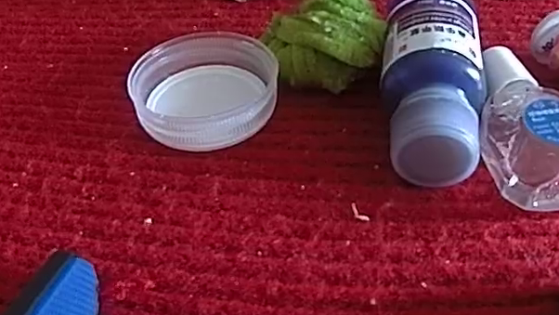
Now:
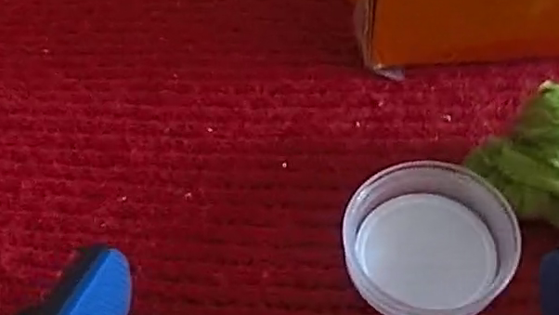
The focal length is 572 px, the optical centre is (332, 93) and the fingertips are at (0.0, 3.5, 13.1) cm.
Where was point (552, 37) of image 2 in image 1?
out of view
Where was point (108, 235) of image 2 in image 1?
out of view
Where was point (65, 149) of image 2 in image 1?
out of view
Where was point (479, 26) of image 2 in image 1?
out of view
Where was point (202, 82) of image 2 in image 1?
[91, 5]
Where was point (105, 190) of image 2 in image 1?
out of view
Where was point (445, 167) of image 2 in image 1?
[235, 38]
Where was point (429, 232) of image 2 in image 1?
[213, 87]
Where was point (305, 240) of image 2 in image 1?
[120, 94]
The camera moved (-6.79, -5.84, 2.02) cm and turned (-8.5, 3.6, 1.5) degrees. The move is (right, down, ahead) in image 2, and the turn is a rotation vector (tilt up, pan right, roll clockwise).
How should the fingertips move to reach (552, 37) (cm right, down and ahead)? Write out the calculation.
In image 1: out of view, so can't triangulate
Depth by eye: about 16.9 cm
Right of the camera: about 6.9 cm
Down from the camera: about -1.7 cm
From the fingertips = (right, down, depth) - fingertips = (6.9, -1.7, 16.9) - (0.0, 3.5, 13.1) = (6.9, -5.2, 3.8) cm
If I closed now, would that point be between the fingertips? no
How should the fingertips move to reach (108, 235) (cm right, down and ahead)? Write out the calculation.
In image 1: out of view, so can't triangulate
Depth by eye: about 13.6 cm
Right of the camera: about -5.8 cm
Down from the camera: about 3.7 cm
From the fingertips = (right, down, depth) - fingertips = (-5.8, 3.7, 13.6) - (0.0, 3.5, 13.1) = (-5.8, 0.2, 0.5) cm
If I closed now, would that point be between the fingertips? no
